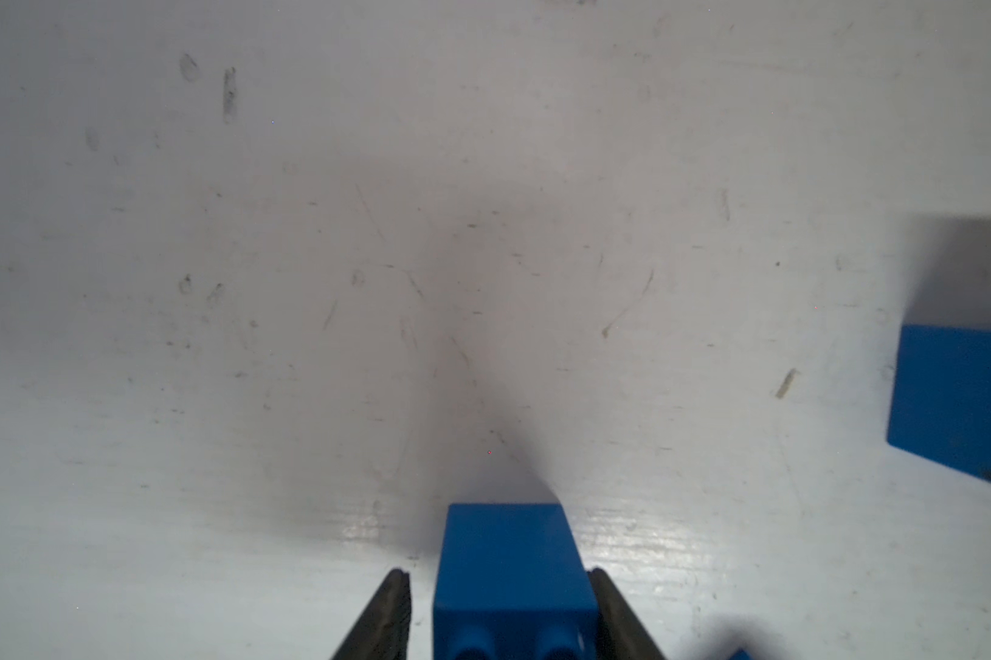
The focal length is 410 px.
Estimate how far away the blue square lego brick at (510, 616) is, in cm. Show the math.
Physical size ~ 3.1 cm
Endpoints: (433, 616), (597, 616)
Apparent size = 597 - 433 = 164 px
Depth = focal length * physical size / apparent size = 410 * 3.1 / 164 = 7.8 cm
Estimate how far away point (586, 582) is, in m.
0.08
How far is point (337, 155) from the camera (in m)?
0.10
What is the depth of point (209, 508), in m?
0.11
